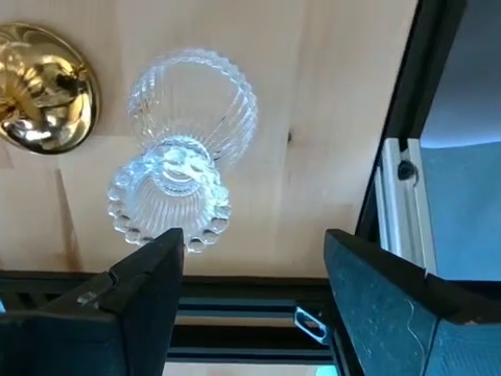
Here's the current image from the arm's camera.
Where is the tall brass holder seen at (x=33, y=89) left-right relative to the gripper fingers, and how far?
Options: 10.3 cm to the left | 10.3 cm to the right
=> 10.3 cm to the left
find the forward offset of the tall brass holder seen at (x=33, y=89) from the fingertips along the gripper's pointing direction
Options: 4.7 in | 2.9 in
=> 2.9 in
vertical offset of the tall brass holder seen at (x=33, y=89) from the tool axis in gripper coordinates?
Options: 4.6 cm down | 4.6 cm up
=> 4.6 cm up
